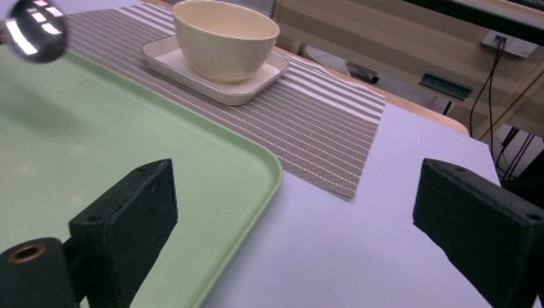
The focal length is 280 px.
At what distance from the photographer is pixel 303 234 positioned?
20.2cm

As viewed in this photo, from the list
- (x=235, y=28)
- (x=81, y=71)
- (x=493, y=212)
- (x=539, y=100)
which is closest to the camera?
(x=493, y=212)

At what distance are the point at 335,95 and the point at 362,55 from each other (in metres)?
1.099

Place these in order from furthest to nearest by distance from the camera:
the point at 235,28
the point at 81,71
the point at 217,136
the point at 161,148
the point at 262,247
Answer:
the point at 235,28
the point at 81,71
the point at 217,136
the point at 161,148
the point at 262,247

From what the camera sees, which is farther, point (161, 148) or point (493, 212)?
point (161, 148)

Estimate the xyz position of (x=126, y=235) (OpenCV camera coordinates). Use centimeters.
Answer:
(-3.5, 2.0, 6.7)

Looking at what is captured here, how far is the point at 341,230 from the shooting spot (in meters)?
0.213

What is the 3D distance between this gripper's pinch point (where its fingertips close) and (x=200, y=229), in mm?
99

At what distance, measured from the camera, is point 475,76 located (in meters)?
1.176

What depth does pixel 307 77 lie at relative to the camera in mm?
410

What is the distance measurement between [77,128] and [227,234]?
0.504 feet

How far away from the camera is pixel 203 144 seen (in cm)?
24.7

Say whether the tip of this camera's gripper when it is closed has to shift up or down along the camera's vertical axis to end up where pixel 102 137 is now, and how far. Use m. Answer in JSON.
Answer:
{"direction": "up", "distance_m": 0.022}

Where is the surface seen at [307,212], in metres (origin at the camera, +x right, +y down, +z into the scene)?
(0.029, 0.045, 0.219)

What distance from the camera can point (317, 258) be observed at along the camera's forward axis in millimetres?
190

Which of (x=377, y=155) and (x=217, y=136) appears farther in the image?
(x=377, y=155)

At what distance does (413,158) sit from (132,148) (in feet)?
0.941

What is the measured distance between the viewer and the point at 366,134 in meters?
0.327

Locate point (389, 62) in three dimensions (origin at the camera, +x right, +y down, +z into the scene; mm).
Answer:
(561, -437, 1310)

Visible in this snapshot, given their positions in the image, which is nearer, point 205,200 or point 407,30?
point 205,200

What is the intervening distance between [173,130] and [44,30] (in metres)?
0.112

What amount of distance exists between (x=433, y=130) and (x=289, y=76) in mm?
211

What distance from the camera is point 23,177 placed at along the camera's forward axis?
18.2 centimetres

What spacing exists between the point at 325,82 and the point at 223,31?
15.9cm

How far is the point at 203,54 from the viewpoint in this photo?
292mm

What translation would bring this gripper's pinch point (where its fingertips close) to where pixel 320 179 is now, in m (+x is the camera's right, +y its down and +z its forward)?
(0.035, 0.014, 0.139)

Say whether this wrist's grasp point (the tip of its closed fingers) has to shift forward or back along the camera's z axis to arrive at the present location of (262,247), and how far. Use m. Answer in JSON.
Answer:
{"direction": "forward", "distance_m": 0.075}
